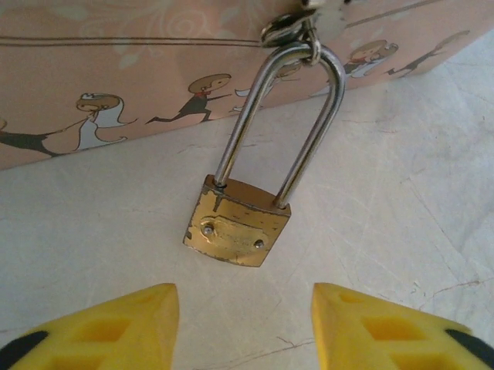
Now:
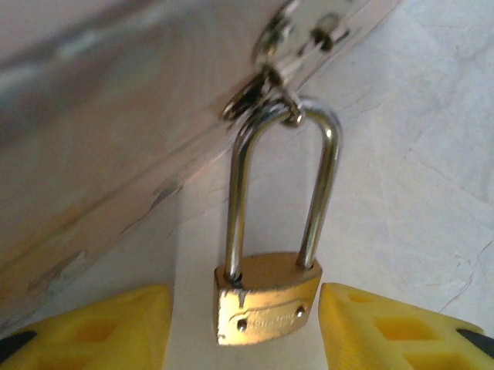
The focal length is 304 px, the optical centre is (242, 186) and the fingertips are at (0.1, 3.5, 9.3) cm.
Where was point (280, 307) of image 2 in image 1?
[245, 228]
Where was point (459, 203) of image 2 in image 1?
[435, 241]
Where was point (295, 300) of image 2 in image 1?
[259, 228]
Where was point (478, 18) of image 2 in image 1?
out of view
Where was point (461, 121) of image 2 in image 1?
[463, 177]
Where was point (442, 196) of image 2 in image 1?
[422, 228]
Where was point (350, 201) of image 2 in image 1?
[338, 194]
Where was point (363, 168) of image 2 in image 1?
[361, 175]
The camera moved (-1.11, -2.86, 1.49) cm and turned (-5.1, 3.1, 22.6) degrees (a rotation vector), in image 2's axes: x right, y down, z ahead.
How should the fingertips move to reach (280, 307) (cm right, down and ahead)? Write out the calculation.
Match in image 1: (245, 228)
Lens distortion: small
Corrected for the turn = (245, 228) rotated by (5.1, -3.1, -22.6) degrees = (240, 200)
Disparity in y = 200 - 307 = -107 px
Pixels from centre = 200 - 186 = 14 px
Depth = (focal length * move down - pixels from centre * move ahead) / disparity = (304 * (-2.86) - 14 * 1.49) / (-107) = (-869.44 - 20.86) / (-107) = -890.3 / (-107) = 8.3 cm
Right of the camera = (x - centre x) * depth / focal length = (280 - 242) * 8.3 / 304 = 1.0 cm
Down from the camera = (y - centre y) * depth / focal length = (307 - 186) * 8.3 / 304 = 3.3 cm
Offset = (right, down, depth) - fingertips = (1.0, 3.3, 8.3) - (0.1, 3.5, 9.3) = (0.9, -0.2, -1.0) cm
If I closed now, would that point be between the fingertips? yes
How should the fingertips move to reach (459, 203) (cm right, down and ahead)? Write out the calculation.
Match in image 1: (435, 241)
Lens distortion: small
Corrected for the turn = (435, 241) rotated by (5.1, -3.1, -22.6) degrees = (414, 141)
Disparity in y = 141 - 203 = -62 px
Pixels from centre = 141 - 186 = -45 px
Depth = (focal length * move down - pixels from centre * move ahead) / disparity = (304 * (-2.86) - (-45) * 1.49) / (-62) = (-869.44 - (-67.05)) / (-62) = -802.39 / (-62) = 12.9 cm
Right of the camera = (x - centre x) * depth / focal length = (459 - 242) * 12.9 / 304 = 9.2 cm
Down from the camera = (y - centre y) * depth / focal length = (203 - 186) * 12.9 / 304 = 0.7 cm
Offset = (right, down, depth) - fingertips = (9.2, 0.7, 12.9) - (0.1, 3.5, 9.3) = (9.1, -2.8, 3.6) cm
If I closed now, would that point be between the fingertips? no
